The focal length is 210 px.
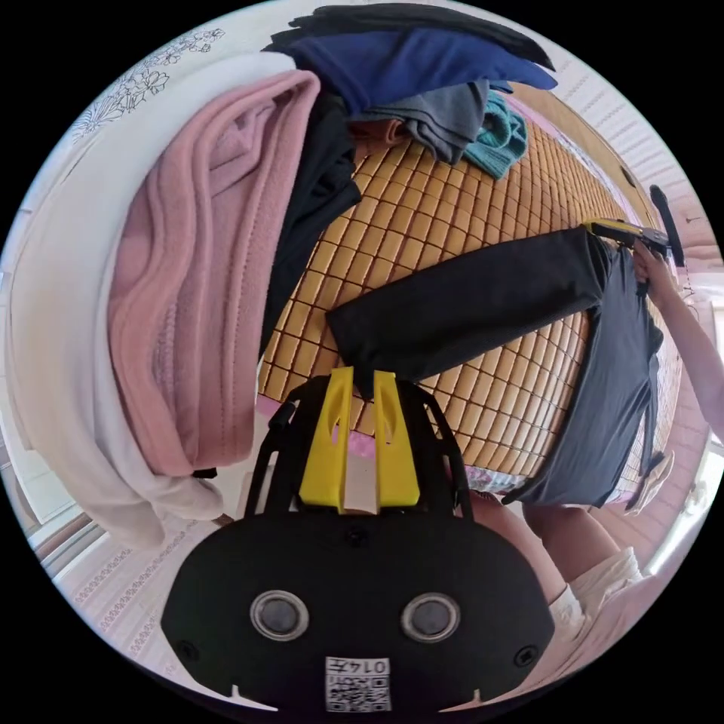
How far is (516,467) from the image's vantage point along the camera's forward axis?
23.7 cm

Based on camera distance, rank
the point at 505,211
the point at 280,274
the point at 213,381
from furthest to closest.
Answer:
the point at 505,211 → the point at 280,274 → the point at 213,381

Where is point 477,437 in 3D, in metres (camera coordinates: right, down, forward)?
(0.135, 0.082, 0.230)

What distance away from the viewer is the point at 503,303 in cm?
21.1

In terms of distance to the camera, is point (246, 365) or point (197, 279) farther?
point (246, 365)

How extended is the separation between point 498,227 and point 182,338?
33.1 centimetres

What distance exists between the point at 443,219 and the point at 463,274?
7.4 centimetres

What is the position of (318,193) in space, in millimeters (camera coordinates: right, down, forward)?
(-31, -115, 109)

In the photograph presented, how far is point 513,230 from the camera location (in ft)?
0.680

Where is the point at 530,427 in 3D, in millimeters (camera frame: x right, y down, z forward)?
(224, 79, 232)

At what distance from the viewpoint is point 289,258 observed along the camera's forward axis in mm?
124

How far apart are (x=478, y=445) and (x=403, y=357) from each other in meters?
0.147

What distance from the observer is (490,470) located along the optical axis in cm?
23.8

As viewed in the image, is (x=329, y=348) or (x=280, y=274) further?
(x=329, y=348)

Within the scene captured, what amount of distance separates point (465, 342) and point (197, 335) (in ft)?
0.752

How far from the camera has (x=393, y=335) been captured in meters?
0.216

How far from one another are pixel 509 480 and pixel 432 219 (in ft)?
1.208

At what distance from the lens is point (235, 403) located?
93mm

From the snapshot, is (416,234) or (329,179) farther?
(416,234)

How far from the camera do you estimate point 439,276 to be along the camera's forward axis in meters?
0.209

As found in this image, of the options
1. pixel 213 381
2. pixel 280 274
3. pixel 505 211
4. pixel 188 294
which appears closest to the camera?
pixel 188 294

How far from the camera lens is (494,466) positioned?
23.6 centimetres
